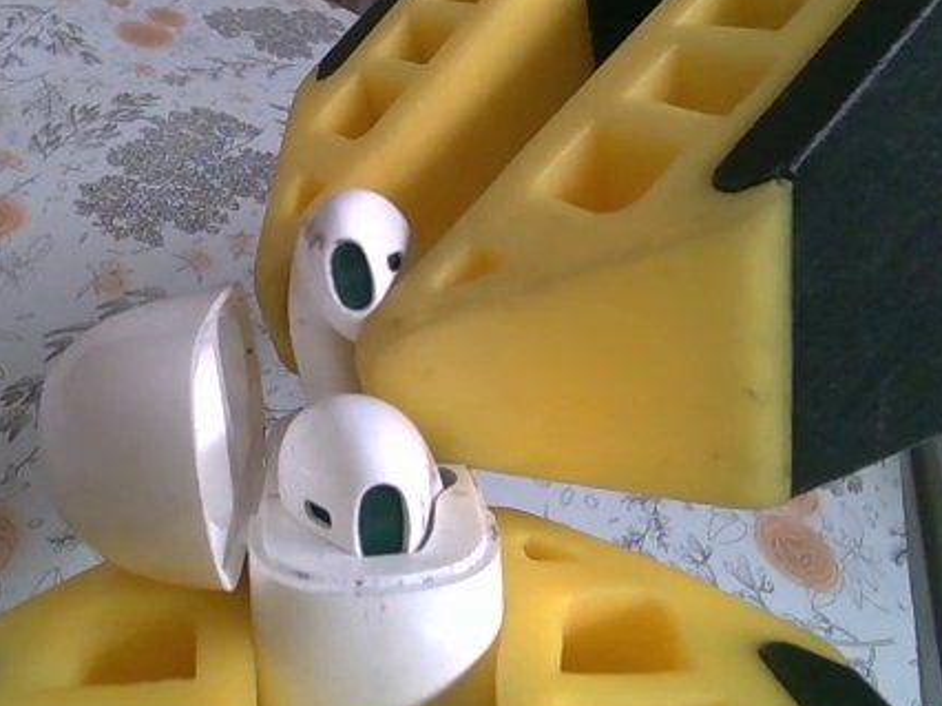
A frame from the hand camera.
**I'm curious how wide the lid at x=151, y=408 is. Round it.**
2 cm

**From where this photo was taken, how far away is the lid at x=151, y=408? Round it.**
6 cm

